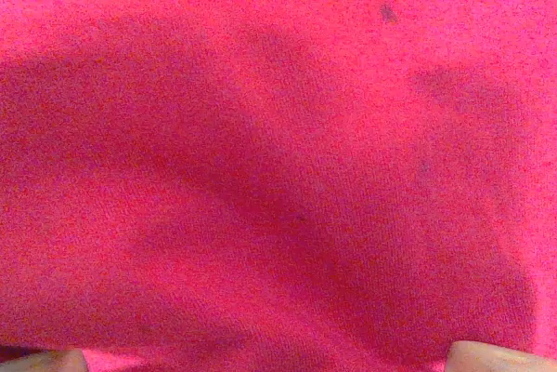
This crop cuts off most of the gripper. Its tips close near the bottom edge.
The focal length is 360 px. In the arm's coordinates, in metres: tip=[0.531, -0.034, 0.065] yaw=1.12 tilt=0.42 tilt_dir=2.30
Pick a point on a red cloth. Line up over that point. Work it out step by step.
Red cloth: pixel (260, 186)
Spot straight below the gripper: (267, 361)
Offset right in the image ~ -0.001 m
Offset up in the image ~ 0.045 m
Image right, in the arm's axes = (cos(yaw), sin(yaw)) = (cos(1.12), sin(1.12)) = (0.436, 0.900)
Image up, in the arm's axes = (-sin(yaw), cos(yaw)) = (-0.900, 0.436)
Move = offset right * image right + offset up * image up = -0.001 * (0.436, 0.900) + 0.045 * (-0.900, 0.436) = (-0.041, 0.019) m
Target = tip + move = (0.531, -0.034) + (-0.041, 0.019) = (0.490, -0.015) m
Distance to move = sqrt((-0.041)**2 + 0.019**2) = 0.045 m
Lined up before moving (within 0.02 m)? 0.045 >= 0.02, so no
